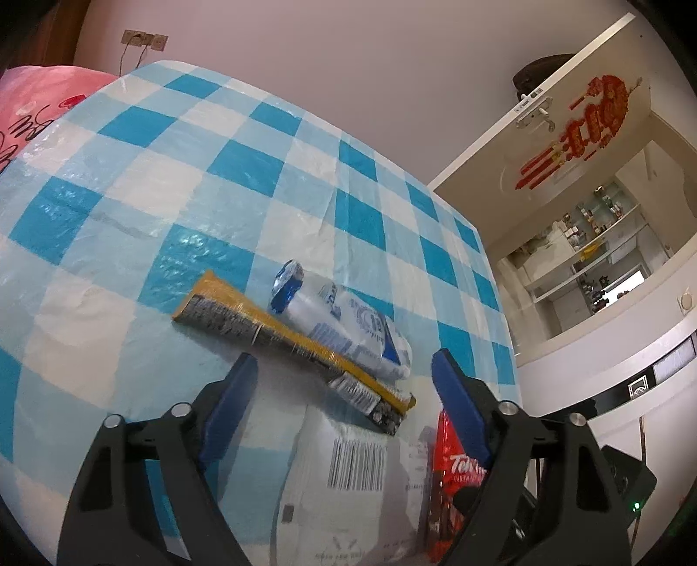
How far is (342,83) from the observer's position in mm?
979

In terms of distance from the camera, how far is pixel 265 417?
117 millimetres

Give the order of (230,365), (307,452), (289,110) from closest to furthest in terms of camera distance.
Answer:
(307,452), (230,365), (289,110)

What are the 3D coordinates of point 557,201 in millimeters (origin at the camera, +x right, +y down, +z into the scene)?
(1301, -506, 1190)

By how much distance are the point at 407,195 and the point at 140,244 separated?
1.022ft

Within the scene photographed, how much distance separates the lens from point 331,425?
114 millimetres

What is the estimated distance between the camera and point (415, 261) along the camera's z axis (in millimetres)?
266

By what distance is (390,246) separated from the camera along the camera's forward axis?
0.825 feet

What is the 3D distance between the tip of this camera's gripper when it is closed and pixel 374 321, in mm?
33

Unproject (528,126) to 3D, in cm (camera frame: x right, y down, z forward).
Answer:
(71.6, -61.2, 71.9)

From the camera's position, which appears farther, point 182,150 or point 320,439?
point 182,150

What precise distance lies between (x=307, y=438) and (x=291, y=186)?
187 mm

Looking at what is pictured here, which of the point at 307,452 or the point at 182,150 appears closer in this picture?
the point at 307,452

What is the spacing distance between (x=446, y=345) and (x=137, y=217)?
0.263 metres

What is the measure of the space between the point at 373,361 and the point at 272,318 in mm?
56

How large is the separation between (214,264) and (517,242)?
1.940 meters

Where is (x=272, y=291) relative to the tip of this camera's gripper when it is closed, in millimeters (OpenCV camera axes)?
(-41, -31, 20)

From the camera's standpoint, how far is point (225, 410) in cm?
7.8

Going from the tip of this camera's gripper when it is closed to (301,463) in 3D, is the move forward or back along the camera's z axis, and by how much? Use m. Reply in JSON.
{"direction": "back", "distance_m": 0.034}

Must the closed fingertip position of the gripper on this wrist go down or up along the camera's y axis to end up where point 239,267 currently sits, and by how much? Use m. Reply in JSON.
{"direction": "up", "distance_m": 0.045}

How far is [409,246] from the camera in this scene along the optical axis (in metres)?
0.272

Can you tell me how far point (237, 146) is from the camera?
0.196m

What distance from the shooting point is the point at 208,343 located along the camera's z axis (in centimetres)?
11.9

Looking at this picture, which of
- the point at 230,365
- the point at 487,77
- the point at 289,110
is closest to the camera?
the point at 230,365

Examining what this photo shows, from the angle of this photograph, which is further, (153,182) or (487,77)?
(487,77)

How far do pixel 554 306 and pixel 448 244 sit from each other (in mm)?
4388

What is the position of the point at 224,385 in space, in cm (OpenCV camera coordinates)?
(-4.4, 3.7, 8.6)
